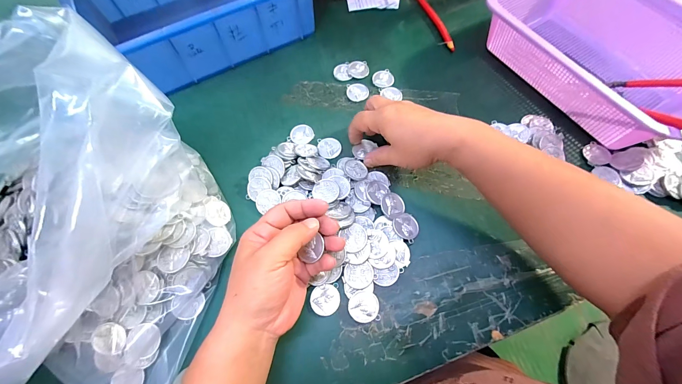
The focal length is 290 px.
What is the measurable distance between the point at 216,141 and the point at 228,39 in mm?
140

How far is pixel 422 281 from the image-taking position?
0.291 metres

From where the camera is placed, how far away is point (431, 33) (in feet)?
1.412

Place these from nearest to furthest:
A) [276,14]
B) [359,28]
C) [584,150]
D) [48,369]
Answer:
[48,369], [584,150], [276,14], [359,28]

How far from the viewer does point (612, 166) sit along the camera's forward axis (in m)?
0.334

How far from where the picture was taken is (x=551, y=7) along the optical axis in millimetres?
419

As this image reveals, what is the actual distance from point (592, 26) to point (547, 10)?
64 millimetres

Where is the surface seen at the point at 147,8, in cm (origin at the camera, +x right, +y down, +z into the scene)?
(-31.1, -29.4, 46.1)

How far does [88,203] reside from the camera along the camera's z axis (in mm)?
180

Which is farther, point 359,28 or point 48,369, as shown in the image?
point 359,28

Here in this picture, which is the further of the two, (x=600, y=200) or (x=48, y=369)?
(x=48, y=369)

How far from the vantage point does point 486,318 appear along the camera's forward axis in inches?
10.97

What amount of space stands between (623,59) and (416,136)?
359mm

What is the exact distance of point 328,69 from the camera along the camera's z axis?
1.341ft

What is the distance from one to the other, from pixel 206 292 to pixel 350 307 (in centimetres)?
14.4

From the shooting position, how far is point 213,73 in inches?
15.96

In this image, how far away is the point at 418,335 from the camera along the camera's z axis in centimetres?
27.2

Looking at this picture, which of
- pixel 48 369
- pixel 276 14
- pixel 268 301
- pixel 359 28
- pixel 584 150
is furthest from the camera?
pixel 359 28

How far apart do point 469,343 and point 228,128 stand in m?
0.361

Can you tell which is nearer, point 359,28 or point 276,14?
point 276,14

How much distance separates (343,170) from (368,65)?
179 millimetres

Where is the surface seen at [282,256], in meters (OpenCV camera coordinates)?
(-0.044, 0.048, 0.216)

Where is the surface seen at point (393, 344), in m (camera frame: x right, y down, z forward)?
(0.050, 0.143, 0.270)
